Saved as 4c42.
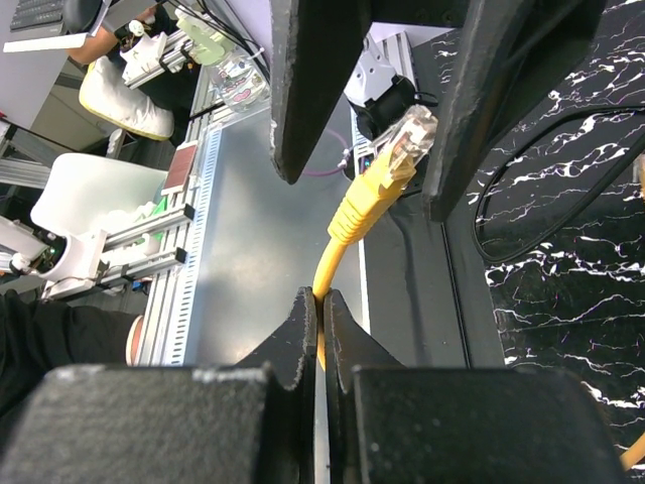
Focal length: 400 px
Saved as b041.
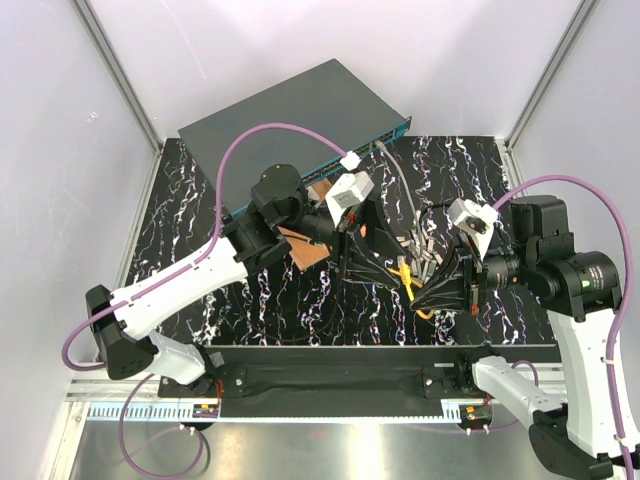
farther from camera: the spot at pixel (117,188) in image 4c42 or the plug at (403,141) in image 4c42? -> spot at pixel (117,188) in image 4c42
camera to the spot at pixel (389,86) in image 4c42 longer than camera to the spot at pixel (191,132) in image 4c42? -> No
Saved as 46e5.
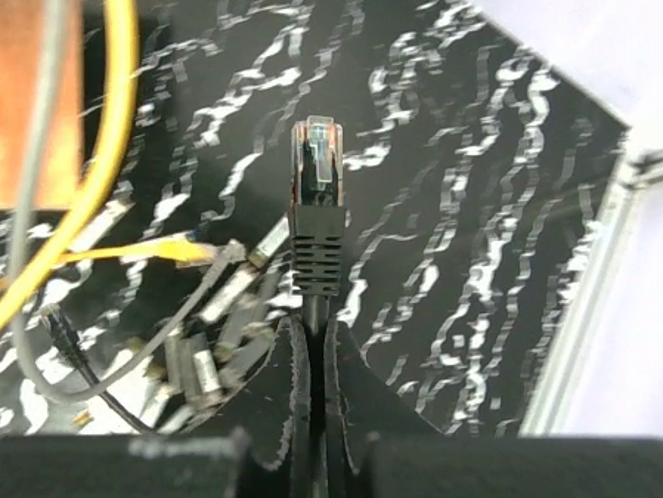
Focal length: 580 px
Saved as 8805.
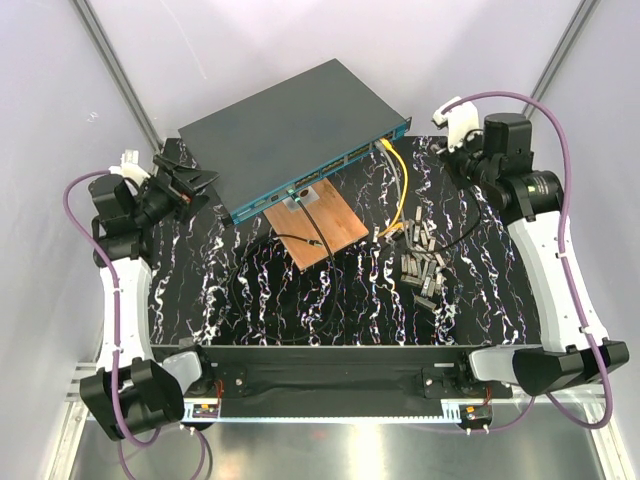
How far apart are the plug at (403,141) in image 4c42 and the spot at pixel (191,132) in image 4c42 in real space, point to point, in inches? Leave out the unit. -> 40.2
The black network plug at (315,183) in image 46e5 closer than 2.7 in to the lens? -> No
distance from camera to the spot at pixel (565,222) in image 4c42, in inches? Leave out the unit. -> 19.2
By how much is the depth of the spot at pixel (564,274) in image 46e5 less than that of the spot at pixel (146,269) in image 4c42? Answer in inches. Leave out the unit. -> 8.6
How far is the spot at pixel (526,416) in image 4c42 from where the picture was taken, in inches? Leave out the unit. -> 1.2
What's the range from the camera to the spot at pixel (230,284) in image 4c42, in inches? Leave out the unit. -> 27.9
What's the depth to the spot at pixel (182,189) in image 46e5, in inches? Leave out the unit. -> 19.0
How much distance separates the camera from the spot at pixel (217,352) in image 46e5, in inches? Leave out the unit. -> 18.2
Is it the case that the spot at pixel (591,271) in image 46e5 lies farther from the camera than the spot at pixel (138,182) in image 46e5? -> Yes
